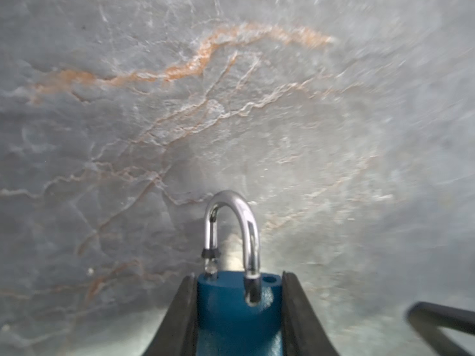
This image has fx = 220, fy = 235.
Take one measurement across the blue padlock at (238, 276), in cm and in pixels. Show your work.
Real size ≈ 3.4 cm
Opposite edges: (199, 276), (279, 276)
Size in the image = 279 - 199 = 80 px
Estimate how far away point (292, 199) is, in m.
0.14
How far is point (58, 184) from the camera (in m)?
0.09
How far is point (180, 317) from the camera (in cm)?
7.0
